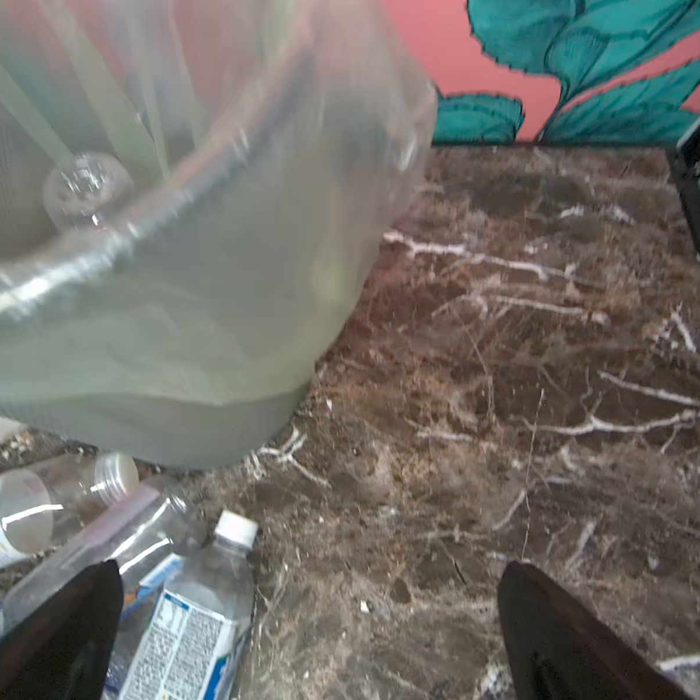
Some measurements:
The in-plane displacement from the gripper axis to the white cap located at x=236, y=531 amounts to 2 inches to the left and 6 inches down.
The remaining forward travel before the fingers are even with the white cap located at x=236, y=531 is 6 inches.
